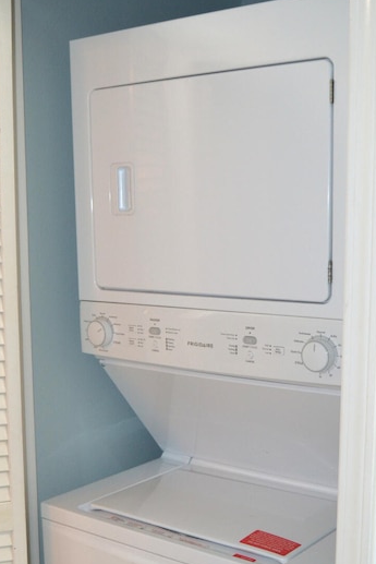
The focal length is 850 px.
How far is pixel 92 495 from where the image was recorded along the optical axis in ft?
6.65

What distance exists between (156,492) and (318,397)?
1.70ft

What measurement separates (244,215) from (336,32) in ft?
1.21

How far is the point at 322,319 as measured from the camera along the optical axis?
5.25 feet

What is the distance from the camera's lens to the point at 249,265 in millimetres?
1697

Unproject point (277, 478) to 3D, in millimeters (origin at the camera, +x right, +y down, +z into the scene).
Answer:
(213, 466, 1992)

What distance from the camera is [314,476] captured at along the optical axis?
1.92m

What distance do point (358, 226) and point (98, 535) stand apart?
98 cm

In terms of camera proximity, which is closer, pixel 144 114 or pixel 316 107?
pixel 316 107

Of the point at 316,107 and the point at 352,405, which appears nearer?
the point at 352,405

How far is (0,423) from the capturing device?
1911mm

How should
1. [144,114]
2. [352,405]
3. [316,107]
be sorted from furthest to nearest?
[144,114] → [316,107] → [352,405]

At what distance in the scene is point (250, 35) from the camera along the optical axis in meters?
1.67

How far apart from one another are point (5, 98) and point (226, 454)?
0.97 m

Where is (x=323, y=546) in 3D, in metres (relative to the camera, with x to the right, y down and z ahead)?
(0.27, 0.53, 1.67)

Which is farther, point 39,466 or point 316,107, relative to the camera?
point 39,466

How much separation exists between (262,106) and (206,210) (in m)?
0.23

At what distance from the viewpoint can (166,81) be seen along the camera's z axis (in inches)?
71.3

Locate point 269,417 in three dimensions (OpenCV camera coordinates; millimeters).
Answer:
(181, 299, 1868)

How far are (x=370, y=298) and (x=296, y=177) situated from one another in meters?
0.39

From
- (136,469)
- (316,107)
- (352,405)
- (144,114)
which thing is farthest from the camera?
(136,469)

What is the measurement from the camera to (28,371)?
2082 mm

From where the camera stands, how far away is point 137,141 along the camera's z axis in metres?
1.87
